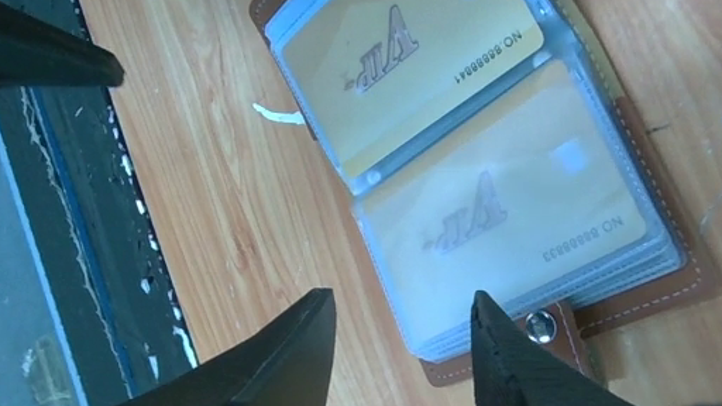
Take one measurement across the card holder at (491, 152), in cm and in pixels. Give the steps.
Physical size ≈ 9.4 cm
Edge pixels: (345, 181), (606, 57)
Apparent size = √((606 − 345)² + (181 − 57)²) = 289 px
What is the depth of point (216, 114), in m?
0.267
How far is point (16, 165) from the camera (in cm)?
37.6
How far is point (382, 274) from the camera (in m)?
0.208
